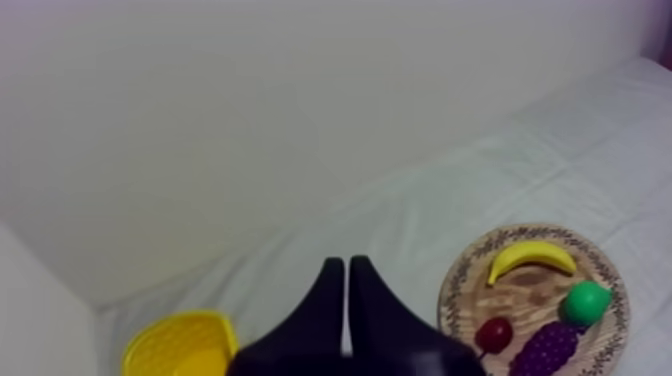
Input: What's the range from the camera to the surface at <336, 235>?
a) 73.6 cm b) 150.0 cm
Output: a) 73.6 cm
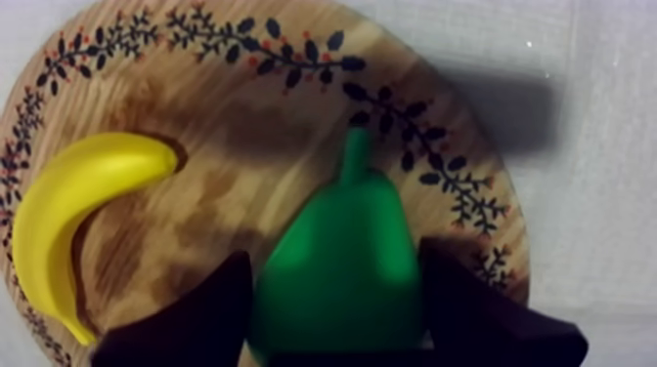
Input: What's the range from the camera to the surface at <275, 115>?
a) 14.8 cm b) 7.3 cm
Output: a) 14.8 cm
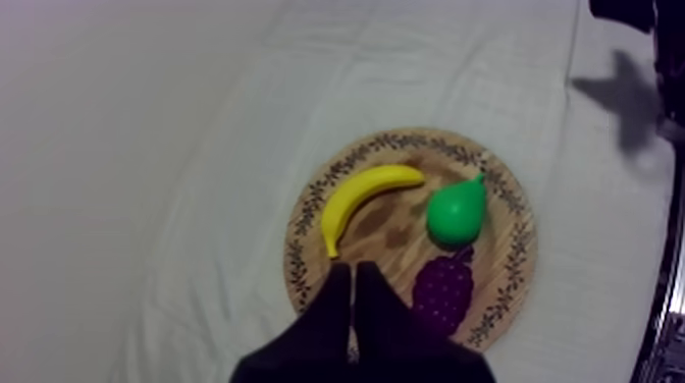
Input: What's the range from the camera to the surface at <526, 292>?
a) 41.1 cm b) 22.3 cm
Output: a) 41.1 cm
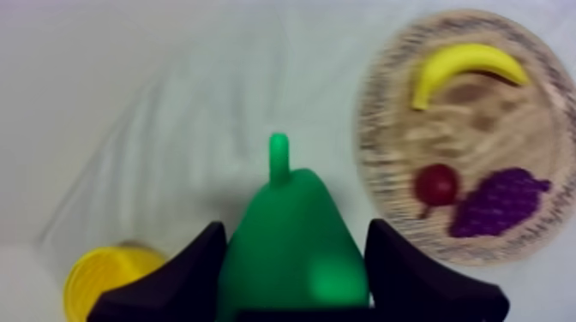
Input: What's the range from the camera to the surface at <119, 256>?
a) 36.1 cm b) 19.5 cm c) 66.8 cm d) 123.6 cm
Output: a) 36.1 cm
